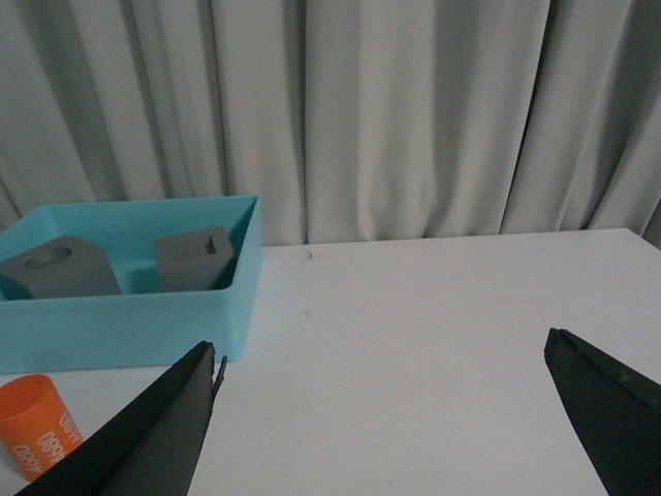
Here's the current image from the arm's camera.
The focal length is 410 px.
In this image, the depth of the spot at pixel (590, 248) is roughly 64 centimetres.
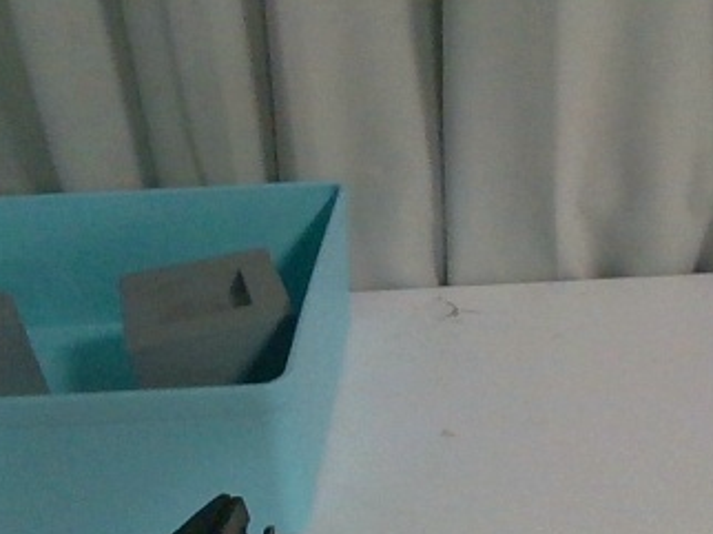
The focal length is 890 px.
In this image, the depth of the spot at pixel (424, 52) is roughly 58 centimetres.
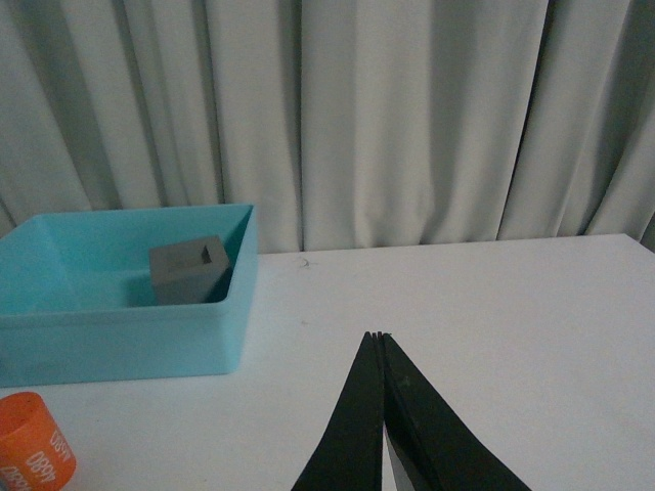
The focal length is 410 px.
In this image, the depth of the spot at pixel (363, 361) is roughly 9 centimetres.
